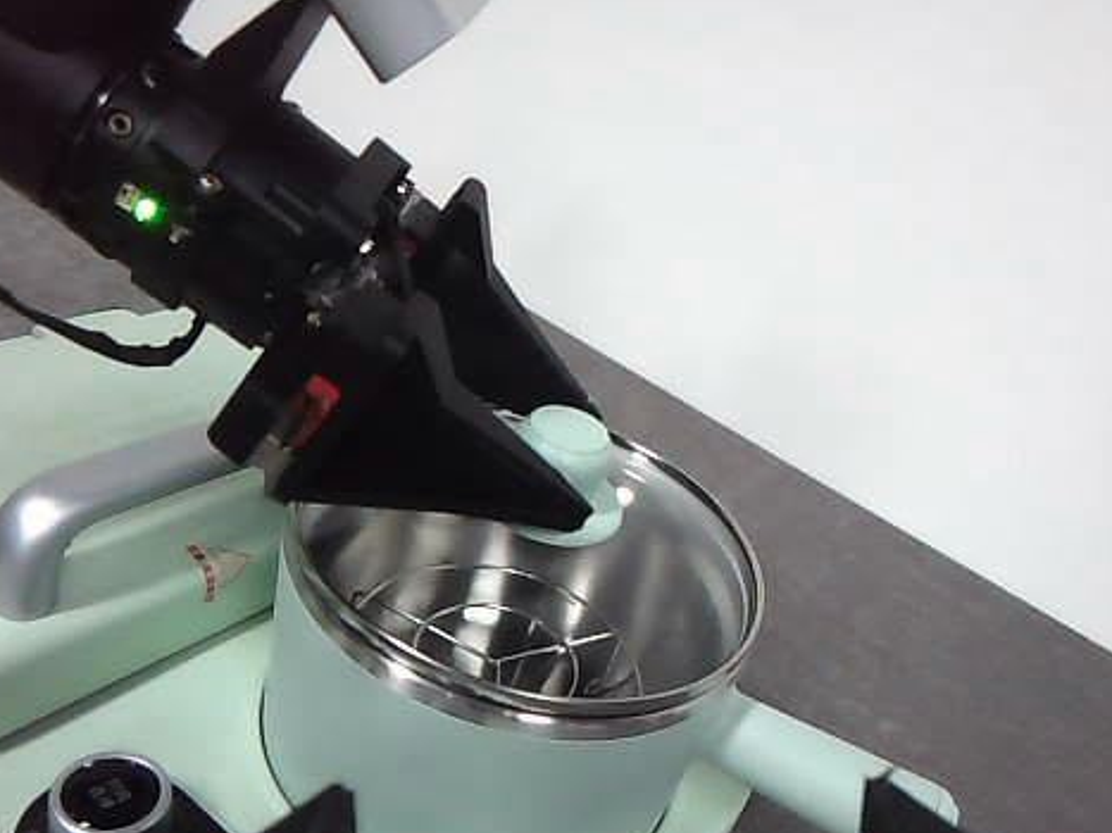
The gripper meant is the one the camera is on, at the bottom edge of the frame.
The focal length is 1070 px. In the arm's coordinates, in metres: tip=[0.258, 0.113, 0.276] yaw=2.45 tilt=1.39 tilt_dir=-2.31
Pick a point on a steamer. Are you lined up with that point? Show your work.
Steamer: at (472, 781)
Where the gripper would land if lowered vertically: below the picture
Gap right in the picture: about -0.005 m
Gap up in the picture: about 0.139 m
Picture right, in the arm's axes = (cos(yaw), sin(yaw)) = (cos(2.45), sin(2.45)) = (-0.770, 0.638)
Picture up, in the arm's axes = (-sin(yaw), cos(yaw)) = (-0.638, -0.770)
Move = gap right * picture right + gap up * picture up = -0.005 * (-0.770, 0.638) + 0.139 * (-0.638, -0.770) = (-0.085, -0.110) m
Goal = tip + move = (0.258, 0.113) + (-0.085, -0.110) = (0.173, 0.003) m
Length of the move = sqrt((-0.085)^2 + (-0.110)^2) = 0.139 m
Lined up (within 0.02 m)? 0.139 >= 0.02, so no
